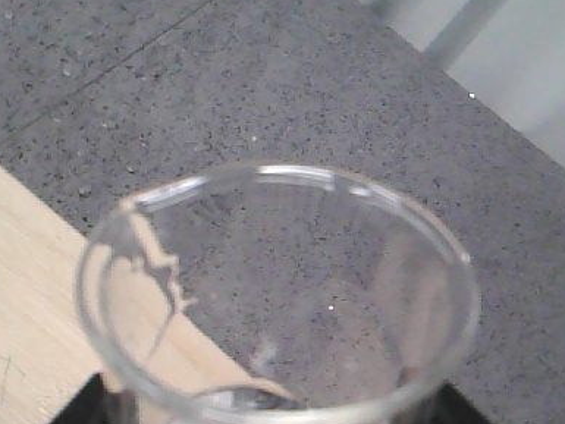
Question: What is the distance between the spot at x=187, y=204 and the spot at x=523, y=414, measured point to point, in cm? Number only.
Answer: 34.0

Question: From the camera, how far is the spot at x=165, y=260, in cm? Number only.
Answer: 14.0

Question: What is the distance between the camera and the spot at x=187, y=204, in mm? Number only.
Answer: 141

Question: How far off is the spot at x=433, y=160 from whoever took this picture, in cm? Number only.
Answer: 50.7

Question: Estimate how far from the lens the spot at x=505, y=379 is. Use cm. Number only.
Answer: 42.7

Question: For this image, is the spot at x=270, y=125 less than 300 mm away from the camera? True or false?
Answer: false

